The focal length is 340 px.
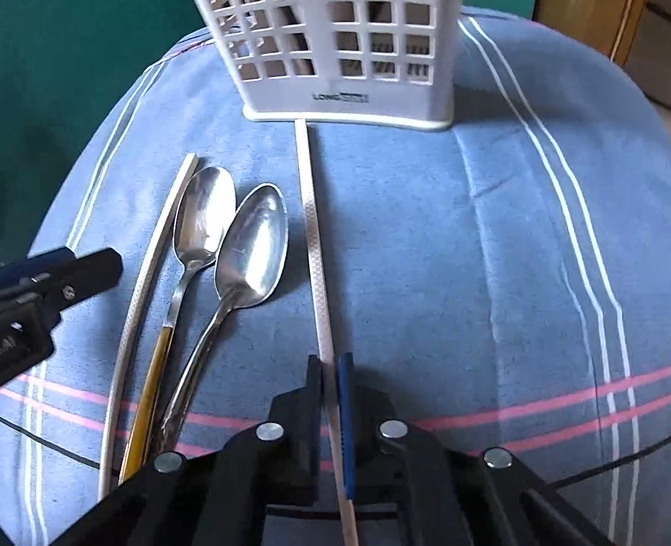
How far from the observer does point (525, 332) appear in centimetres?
12.6

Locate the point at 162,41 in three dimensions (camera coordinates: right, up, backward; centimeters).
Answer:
(-50.2, 68.1, -71.9)

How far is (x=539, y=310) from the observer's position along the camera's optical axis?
5.10 inches

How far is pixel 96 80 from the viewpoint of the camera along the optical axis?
0.535m

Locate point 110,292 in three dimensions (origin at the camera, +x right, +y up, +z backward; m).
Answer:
(-0.127, -0.011, -0.160)

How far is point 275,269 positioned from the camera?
0.477 feet

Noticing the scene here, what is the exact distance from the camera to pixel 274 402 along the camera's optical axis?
96mm

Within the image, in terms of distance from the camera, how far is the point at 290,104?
191 millimetres

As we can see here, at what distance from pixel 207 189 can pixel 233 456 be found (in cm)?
13.6

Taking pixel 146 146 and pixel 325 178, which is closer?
pixel 325 178

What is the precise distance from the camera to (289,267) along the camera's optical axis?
15.4cm

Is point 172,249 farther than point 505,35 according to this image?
No

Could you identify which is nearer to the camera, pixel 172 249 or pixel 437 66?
pixel 437 66

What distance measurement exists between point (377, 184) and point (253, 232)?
6.8cm

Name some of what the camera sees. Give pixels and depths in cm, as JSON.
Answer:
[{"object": "white utensil basket", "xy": [337, 29], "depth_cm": 13.5}, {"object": "blue striped cloth", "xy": [528, 265], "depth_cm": 13.9}]

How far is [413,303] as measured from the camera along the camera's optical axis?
0.139 metres

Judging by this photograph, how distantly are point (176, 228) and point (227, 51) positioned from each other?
10.7 cm

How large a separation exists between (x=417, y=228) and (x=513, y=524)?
0.130 meters
